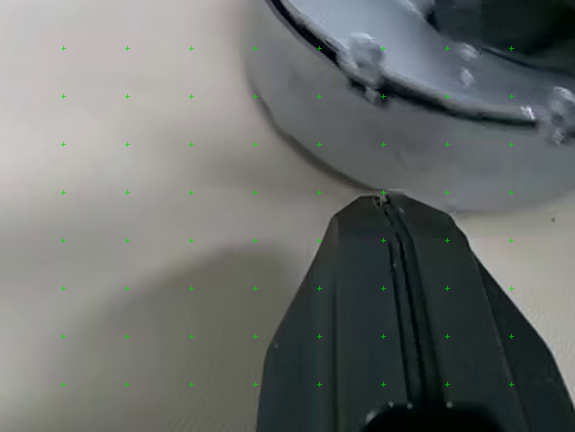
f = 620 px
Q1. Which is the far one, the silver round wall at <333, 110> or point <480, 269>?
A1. silver round wall at <333, 110>

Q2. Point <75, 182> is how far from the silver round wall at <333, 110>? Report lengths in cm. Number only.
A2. 4.9

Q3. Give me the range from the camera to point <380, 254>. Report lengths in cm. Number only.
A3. 7.1

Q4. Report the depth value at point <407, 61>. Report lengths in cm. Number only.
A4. 9.4

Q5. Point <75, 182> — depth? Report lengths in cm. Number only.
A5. 11.5

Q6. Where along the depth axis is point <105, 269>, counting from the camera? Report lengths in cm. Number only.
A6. 10.7

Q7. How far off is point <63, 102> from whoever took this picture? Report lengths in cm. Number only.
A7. 12.5

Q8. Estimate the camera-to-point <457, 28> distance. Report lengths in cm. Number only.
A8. 9.5

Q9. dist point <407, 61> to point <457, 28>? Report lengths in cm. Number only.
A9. 1.0

